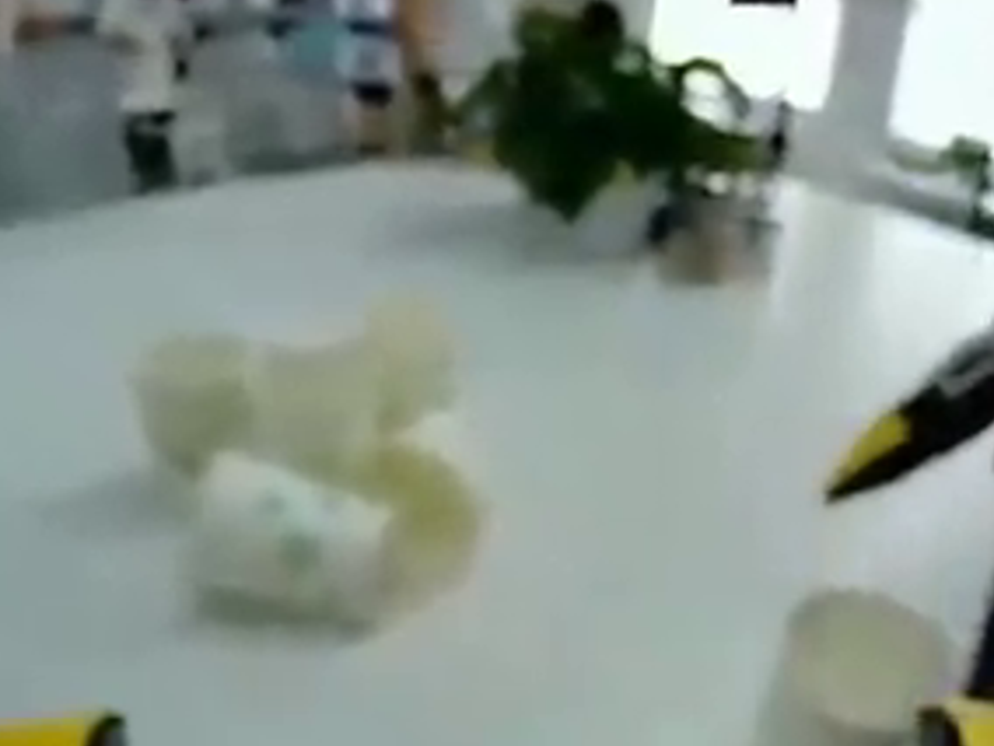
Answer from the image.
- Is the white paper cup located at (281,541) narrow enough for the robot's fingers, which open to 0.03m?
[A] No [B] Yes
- A
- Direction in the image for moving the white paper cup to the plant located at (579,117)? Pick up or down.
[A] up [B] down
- A
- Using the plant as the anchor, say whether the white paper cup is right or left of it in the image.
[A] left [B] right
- A
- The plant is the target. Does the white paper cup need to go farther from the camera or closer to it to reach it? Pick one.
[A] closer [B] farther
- B
